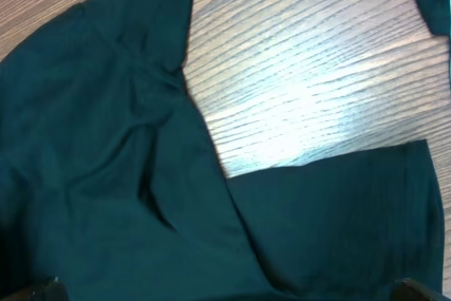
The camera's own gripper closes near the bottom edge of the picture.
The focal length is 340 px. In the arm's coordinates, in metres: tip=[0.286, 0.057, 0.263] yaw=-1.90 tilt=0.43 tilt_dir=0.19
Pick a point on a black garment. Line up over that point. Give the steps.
Black garment: at (217, 268)
Going straight down, the gripper lands at: (286, 188)
Offset right in the picture ≈ -0.075 m
Offset up in the picture ≈ -0.090 m
Picture right, in the arm's axes = (cos(yaw), sin(yaw)) = (cos(-1.90), sin(-1.90)) = (-0.323, -0.946)
Picture up, in the arm's axes = (-sin(yaw), cos(yaw)) = (0.946, -0.323)
Move = offset right × picture right + offset up × picture up = -0.075 × (-0.323, -0.946) + (-0.090) × (0.946, -0.323) = (-0.061, 0.100) m
Goal = tip + move = (0.286, 0.057) + (-0.061, 0.100) = (0.225, 0.157) m
Length of the move = √((-0.061)² + 0.100²) = 0.117 m
Lined up already (within 0.02 m)? 0.117 ≥ 0.02, so no
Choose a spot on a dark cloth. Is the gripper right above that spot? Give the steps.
Dark cloth: at (433, 2)
Going straight down, the gripper lands at: (286, 188)
Offset right in the picture ≈ 0.133 m
Offset up in the picture ≈ 0.177 m
Picture right, in the arm's axes = (cos(yaw), sin(yaw)) = (cos(-1.90), sin(-1.90)) = (-0.323, -0.946)
Picture up, in the arm's axes = (-sin(yaw), cos(yaw)) = (0.946, -0.323)
Move = offset right × picture right + offset up × picture up = 0.133 × (-0.323, -0.946) + 0.177 × (0.946, -0.323) = (0.124, -0.183) m
Goal = tip + move = (0.286, 0.057) + (0.124, -0.183) = (0.410, -0.126) m
Length of the move = √(0.124² + (-0.183)²) = 0.221 m
Lined up (within 0.02 m)? 0.221 ≥ 0.02, so no
